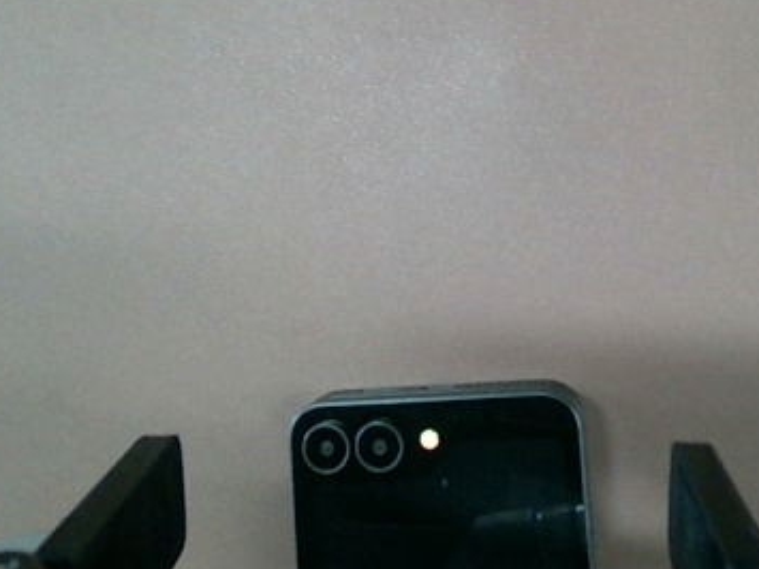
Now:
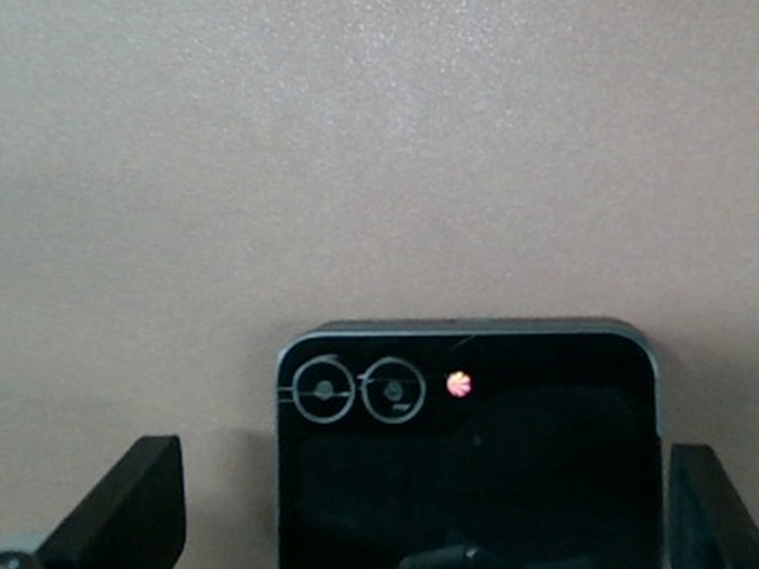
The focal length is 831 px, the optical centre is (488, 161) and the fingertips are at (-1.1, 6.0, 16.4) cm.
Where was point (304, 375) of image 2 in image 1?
[311, 437]
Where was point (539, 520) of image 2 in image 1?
[503, 539]
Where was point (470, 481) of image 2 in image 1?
[447, 510]
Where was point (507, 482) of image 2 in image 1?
[476, 509]
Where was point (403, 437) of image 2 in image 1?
[387, 482]
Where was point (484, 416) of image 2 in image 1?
[450, 463]
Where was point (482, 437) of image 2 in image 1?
[448, 480]
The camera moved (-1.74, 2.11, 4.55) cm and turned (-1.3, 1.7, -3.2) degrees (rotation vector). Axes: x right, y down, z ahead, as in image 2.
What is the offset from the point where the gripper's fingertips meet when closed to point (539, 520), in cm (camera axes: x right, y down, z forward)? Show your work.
Match in image 1: (503, 539)
Lens distortion: small
Corrected for the turn = (503, 539) rotated by (1.3, -1.7, 3.2) degrees = (458, 516)
Disparity in x = 458 - 539 = -81 px
Pixels from centre = 458 - 488 = -30 px
Depth = (focal length * move right - pixels from centre * move ahead) / disparity = (831 * (-1.74) - (-30) * 4.55) / (-81) = (-1445.94 - (-136.5)) / (-81) = -1309.44 / (-81) = 16.2 cm
Right of the camera = (x - centre x) * depth / focal length = (539 - 488) * 16.2 / 831 = 1.0 cm
Down from the camera = (y - centre y) * depth / focal length = (520 - 161) * 16.2 / 831 = 7.0 cm
Offset = (right, down, depth) - fingertips = (1.0, 7.0, 16.2) - (-1.1, 6.0, 16.4) = (2.1, 1.0, -0.2) cm
Between the fingers? maybe
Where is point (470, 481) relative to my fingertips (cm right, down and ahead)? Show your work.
Match in image 1: (447, 510)
Lens distortion: small
Corrected for the turn = (447, 510) rotated by (1.3, -1.7, 3.2) degrees = (404, 485)
Disparity in x = 404 - 470 = -66 px
Pixels from centre = 404 - 488 = -84 px
Depth = (focal length * move right - pixels from centre * move ahead) / disparity = (831 * (-1.74) - (-84) * 4.55) / (-66) = (-1445.94 - (-382.2)) / (-66) = -1063.74 / (-66) = 16.1 cm
Right of the camera = (x - centre x) * depth / focal length = (470 - 488) * 16.1 / 831 = -0.3 cm
Down from the camera = (y - centre y) * depth / focal length = (481 - 161) * 16.1 / 831 = 6.2 cm
Offset = (right, down, depth) - fingertips = (-0.3, 6.2, 16.1) - (-1.1, 6.0, 16.4) = (0.8, 0.2, -0.3) cm
Between the fingers? yes
